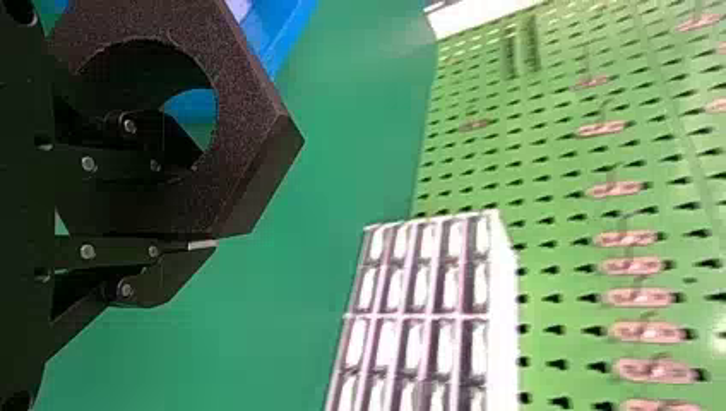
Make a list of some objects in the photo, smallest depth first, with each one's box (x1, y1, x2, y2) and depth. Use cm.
1. pink oval part: [615, 358, 697, 385], 46.1 cm
2. pink oval part: [610, 322, 685, 344], 48.9 cm
3. pink oval part: [604, 288, 673, 308], 53.4 cm
4. pink oval part: [601, 257, 664, 276], 54.4 cm
5. pink oval part: [594, 229, 658, 248], 57.1 cm
6. pink oval part: [587, 182, 642, 199], 64.1 cm
7. pink oval part: [579, 120, 625, 137], 70.4 cm
8. pink oval part: [676, 14, 721, 31], 74.8 cm
9. green perforated board: [413, 0, 726, 411], 77.6 cm
10. pink oval part: [575, 75, 608, 89], 79.2 cm
11. pink oval part: [459, 120, 488, 132], 89.5 cm

